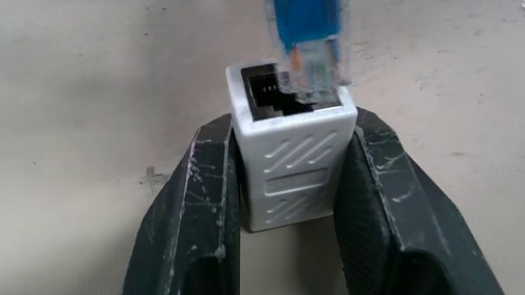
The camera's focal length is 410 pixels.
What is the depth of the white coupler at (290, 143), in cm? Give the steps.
Actual span ≈ 2.0 cm
Opposite edges: (239, 149), (351, 136)
Span in pixels = sqrt((351 - 239)^2 + (149 - 136)^2) = 113 px
Depth = focal length * actual span / span in pixels = 410 * 2.0 / 113 = 7.3 cm
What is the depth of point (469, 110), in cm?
10.2
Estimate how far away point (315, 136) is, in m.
0.073
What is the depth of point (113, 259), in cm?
8.6
